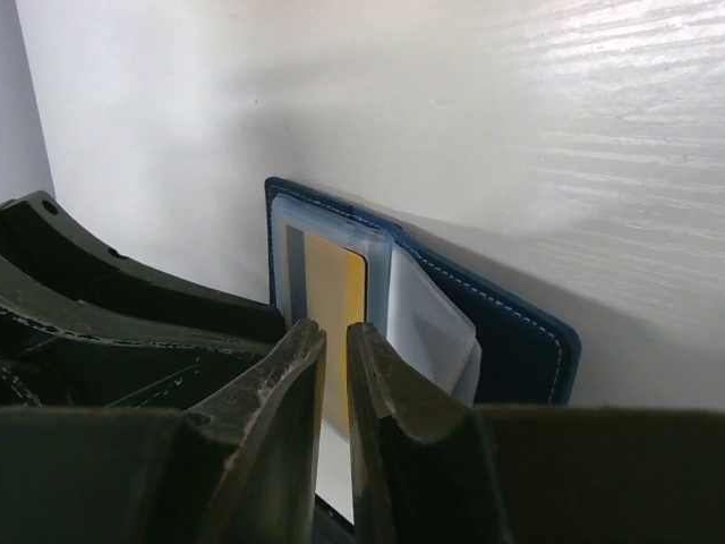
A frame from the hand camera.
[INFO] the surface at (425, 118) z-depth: 16.1 centimetres
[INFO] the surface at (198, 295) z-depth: 21.1 centimetres
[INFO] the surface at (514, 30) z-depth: 13.3 centimetres
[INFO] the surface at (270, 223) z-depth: 23.6 centimetres
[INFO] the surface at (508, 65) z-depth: 13.6 centimetres
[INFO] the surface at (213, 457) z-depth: 4.3 centimetres
